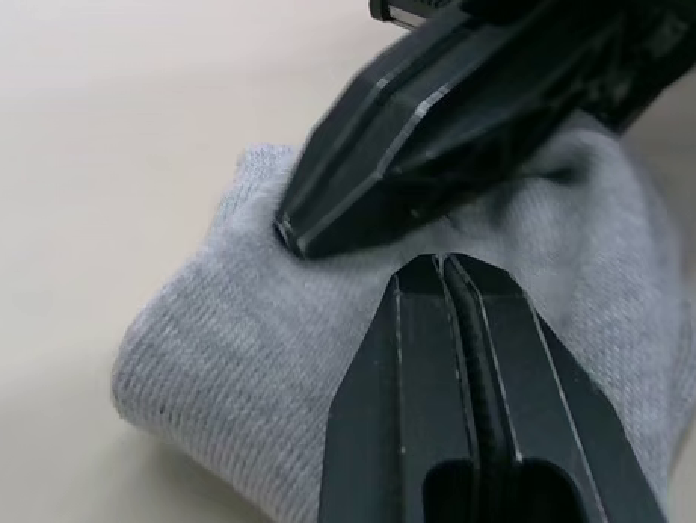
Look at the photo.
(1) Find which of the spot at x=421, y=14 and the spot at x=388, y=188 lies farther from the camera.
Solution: spot at x=421, y=14
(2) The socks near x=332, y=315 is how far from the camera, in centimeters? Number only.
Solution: 9.3
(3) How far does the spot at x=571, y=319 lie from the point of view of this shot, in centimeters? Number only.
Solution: 8.9
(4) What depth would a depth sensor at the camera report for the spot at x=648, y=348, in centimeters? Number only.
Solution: 8.7
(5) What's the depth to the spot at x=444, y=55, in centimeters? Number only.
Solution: 9.9
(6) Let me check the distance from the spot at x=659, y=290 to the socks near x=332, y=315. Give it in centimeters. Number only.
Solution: 5.3
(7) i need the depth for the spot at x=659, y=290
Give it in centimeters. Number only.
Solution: 9.4
